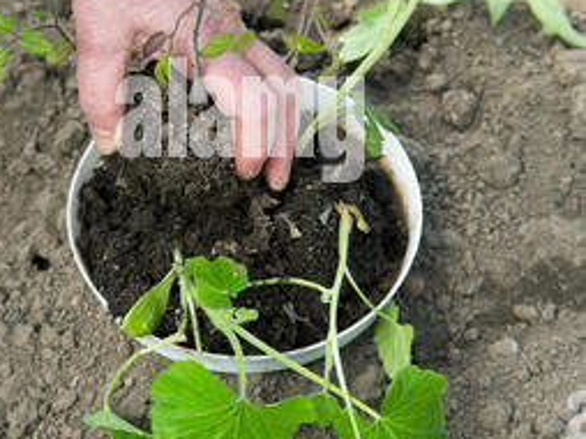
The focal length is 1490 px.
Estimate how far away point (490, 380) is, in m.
0.903
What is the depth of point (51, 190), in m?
1.005
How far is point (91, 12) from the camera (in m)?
0.875
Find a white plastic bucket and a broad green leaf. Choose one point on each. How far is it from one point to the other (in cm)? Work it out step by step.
White plastic bucket: pixel (307, 352), depth ≈ 85.8 cm
Broad green leaf: pixel (220, 426), depth ≈ 76.9 cm
Difference across the image ≈ 5.6 cm
Depth difference = 85.8 − 76.9 = 8.9 cm
Total distance = √(difference across the image² + depth difference²) = √(5.6² + 8.9²) = 10.5 cm
